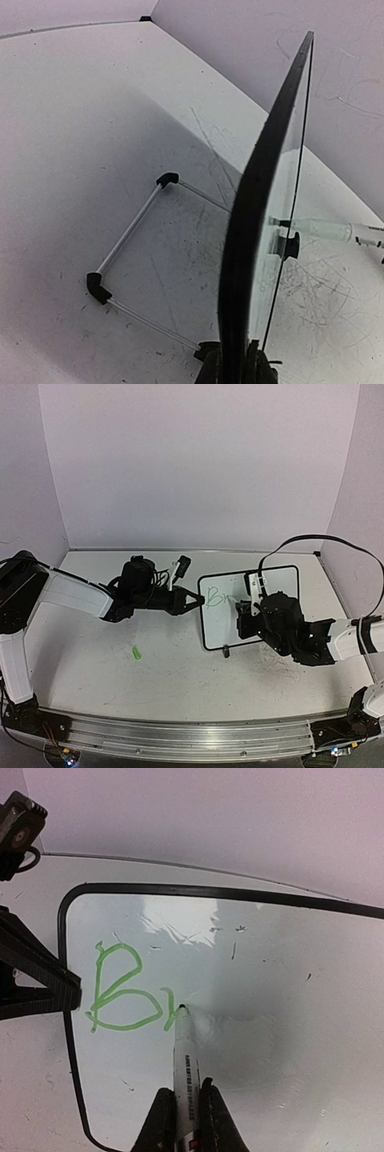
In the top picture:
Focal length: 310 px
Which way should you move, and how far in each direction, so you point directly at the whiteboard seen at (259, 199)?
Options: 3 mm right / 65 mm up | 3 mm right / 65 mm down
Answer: 3 mm right / 65 mm up
